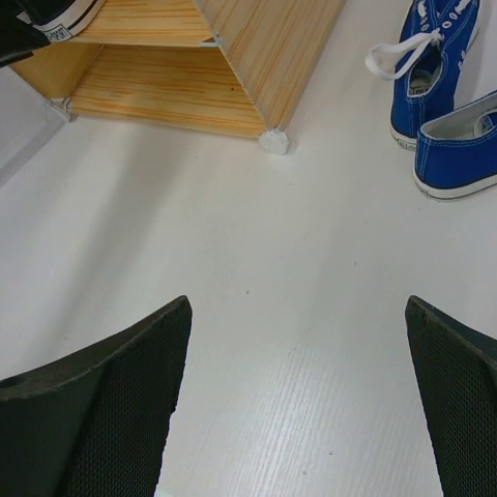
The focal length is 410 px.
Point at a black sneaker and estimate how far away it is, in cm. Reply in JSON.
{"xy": [60, 20], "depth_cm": 44.4}
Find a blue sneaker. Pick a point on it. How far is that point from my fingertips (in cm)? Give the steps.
Where the fingertips would meet: at (296, 306), depth ~ 14.9 cm
Blue sneaker: at (440, 30), depth ~ 42.8 cm
Forward = object depth - fingertip depth = 42.8 - 14.9 = 27.9 cm
Right of the fingertips ~ 15.0 cm
Down from the fingertips ~ -25.5 cm
Distance = sqrt(forward**2 + right**2 + down**2) = sqrt(27.9**2 + 15.0**2 + (-25.5)**2) = 40.7 cm
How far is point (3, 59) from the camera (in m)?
0.397
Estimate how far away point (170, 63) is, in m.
0.619
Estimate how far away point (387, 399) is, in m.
0.357
